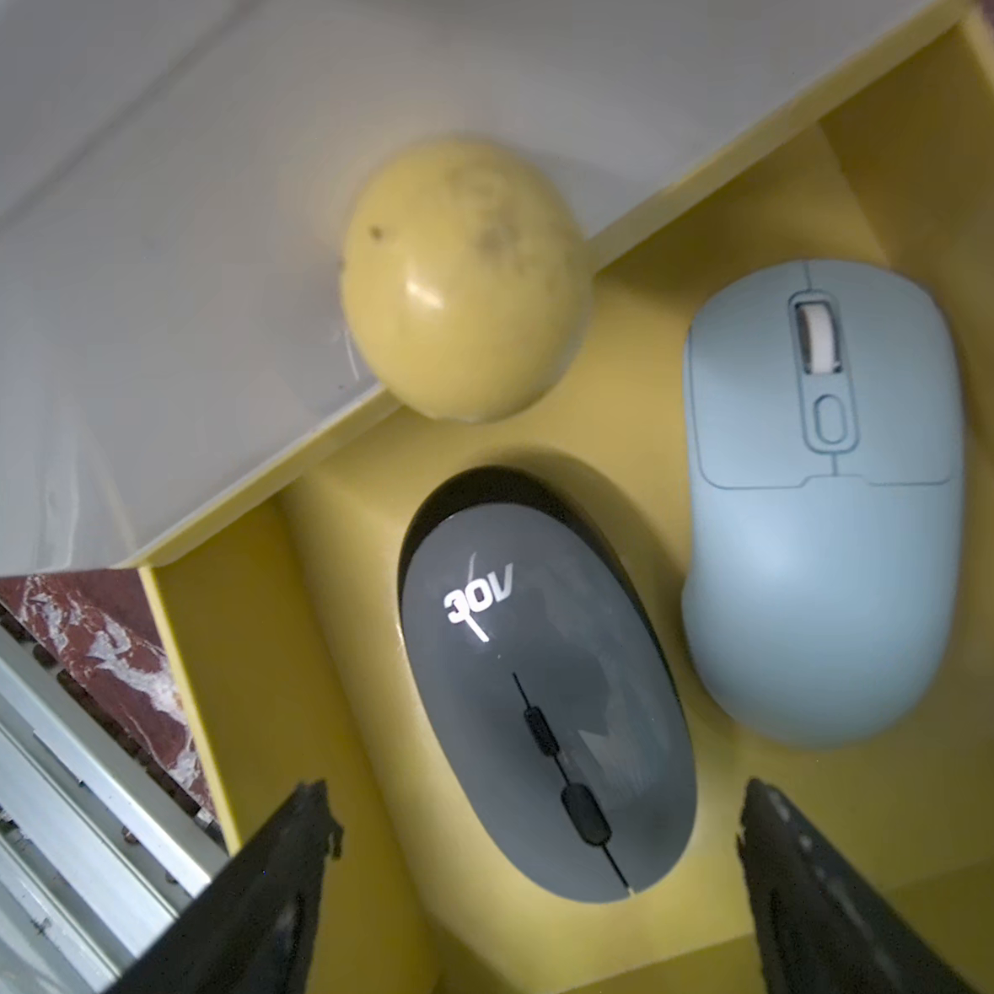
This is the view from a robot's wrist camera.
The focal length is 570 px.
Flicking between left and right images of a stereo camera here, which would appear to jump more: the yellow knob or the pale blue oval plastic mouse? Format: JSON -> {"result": "the yellow knob"}
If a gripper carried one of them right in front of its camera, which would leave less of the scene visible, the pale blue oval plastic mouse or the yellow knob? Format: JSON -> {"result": "the pale blue oval plastic mouse"}
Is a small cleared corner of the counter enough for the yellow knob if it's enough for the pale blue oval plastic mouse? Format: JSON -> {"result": "yes"}
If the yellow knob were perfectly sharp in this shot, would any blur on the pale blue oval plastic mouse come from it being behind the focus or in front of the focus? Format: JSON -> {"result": "behind the focus"}
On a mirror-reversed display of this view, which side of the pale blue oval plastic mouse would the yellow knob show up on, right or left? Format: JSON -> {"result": "right"}
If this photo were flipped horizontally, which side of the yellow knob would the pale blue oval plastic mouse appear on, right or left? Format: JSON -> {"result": "left"}
